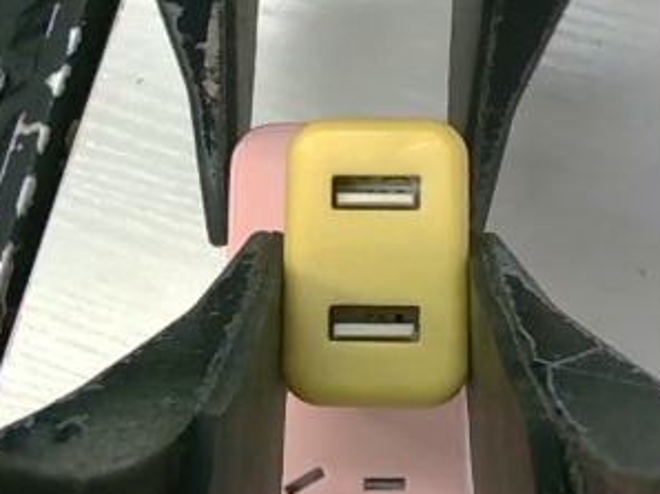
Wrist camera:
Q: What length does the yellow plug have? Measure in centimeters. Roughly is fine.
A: 4 cm
